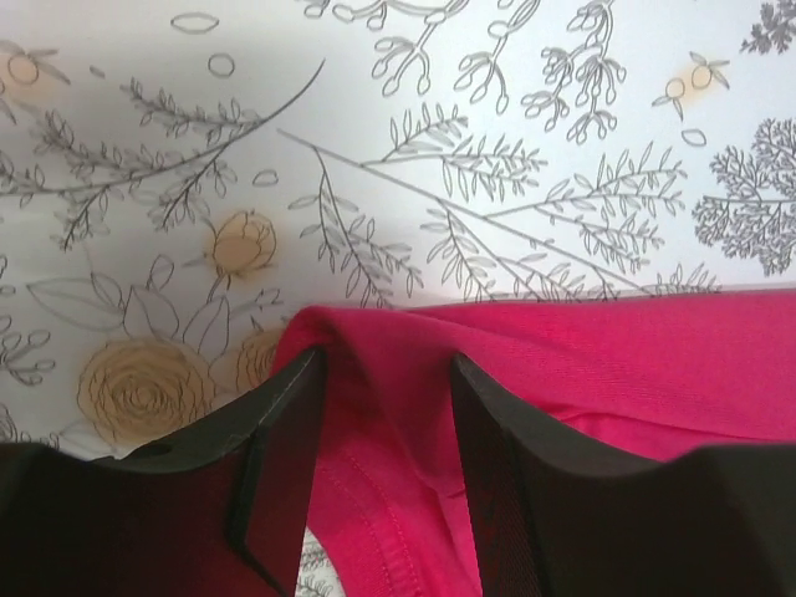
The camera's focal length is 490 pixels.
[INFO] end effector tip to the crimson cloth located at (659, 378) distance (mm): 97
